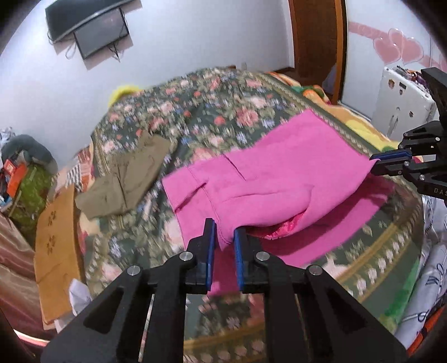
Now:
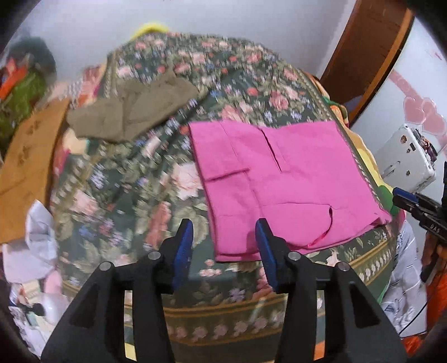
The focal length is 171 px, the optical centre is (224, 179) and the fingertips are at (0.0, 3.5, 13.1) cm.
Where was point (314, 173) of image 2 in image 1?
[293, 176]
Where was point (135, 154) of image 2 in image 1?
[139, 220]
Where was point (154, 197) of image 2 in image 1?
[160, 254]
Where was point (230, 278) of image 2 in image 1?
[224, 310]
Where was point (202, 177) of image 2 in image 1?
[181, 230]
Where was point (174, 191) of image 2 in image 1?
[168, 247]
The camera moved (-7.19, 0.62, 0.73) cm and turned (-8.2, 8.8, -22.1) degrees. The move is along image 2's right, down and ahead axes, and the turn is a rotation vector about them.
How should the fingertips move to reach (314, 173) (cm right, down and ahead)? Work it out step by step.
Same point in image 1: (293, 176)
Lens distortion: too large to triangulate
Depth ≈ 24.8 cm
Right of the camera ≈ 14.4 cm
Down from the camera ≈ -1.0 cm
From the fingertips = (right, down, depth) − fingertips = (14.4, -1.0, 24.8) − (0.0, 3.5, 13.1) = (14.4, -4.5, 11.7) cm
Would the fingertips close on that exact spot? no
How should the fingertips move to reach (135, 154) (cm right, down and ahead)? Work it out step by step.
Same point in image 1: (139, 220)
Lens distortion: too large to triangulate
Depth ≈ 30.3 cm
Right of the camera ≈ -17.5 cm
Down from the camera ≈ -4.9 cm
From the fingertips = (right, down, depth) − fingertips = (-17.5, -4.9, 30.3) − (0.0, 3.5, 13.1) = (-17.5, -8.4, 17.2) cm
Would the fingertips close on that exact spot? no
